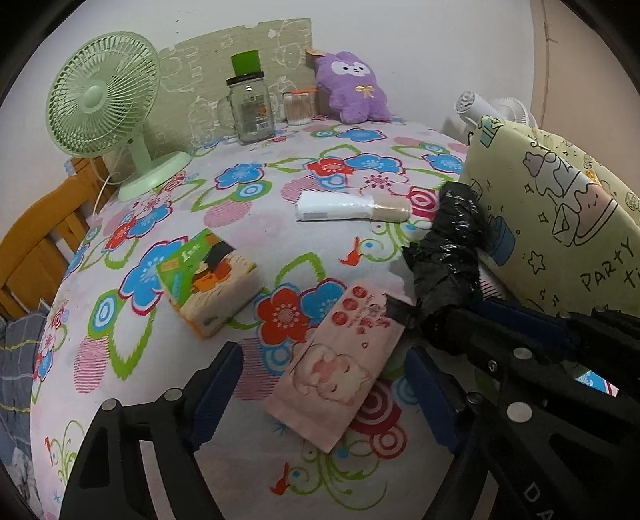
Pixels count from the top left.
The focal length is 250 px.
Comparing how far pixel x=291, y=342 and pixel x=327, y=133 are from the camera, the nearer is pixel x=291, y=342.
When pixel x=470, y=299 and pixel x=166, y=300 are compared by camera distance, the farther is pixel x=166, y=300.
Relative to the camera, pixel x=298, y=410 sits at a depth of 10.3 centimeters.
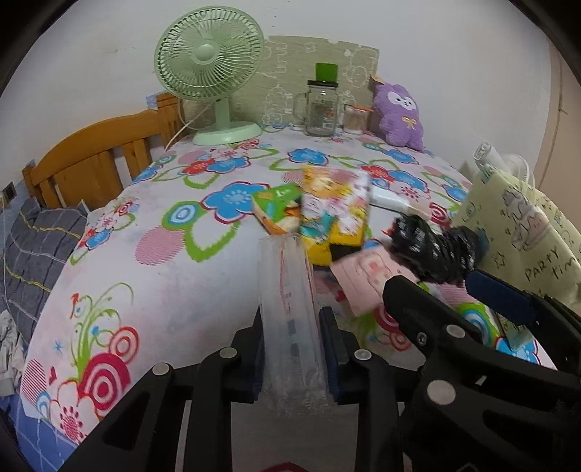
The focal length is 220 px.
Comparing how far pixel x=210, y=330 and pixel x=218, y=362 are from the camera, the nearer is pixel x=218, y=362.
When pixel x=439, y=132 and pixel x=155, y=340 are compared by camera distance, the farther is pixel x=439, y=132.
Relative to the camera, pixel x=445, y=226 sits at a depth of 23.8 centimeters.
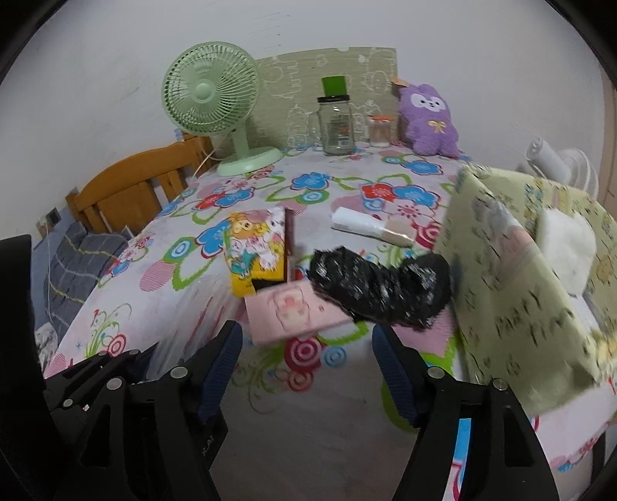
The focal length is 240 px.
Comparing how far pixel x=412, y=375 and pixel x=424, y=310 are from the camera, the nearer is pixel x=412, y=375.
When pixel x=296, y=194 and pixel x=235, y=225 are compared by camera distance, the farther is pixel x=296, y=194.
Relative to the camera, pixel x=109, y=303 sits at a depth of 23.4 centimeters.
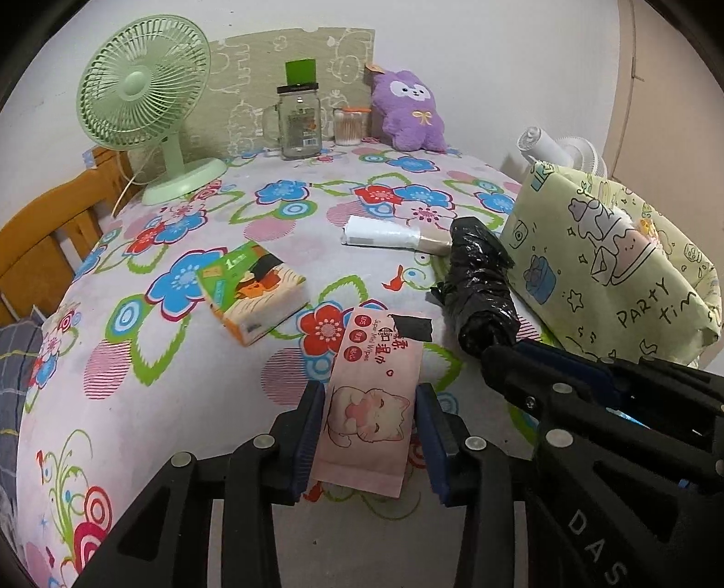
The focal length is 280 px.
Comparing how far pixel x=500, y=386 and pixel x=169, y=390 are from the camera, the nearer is pixel x=500, y=386.
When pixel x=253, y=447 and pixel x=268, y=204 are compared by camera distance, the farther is pixel x=268, y=204.
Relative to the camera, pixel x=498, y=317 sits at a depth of 14.5 centimeters.
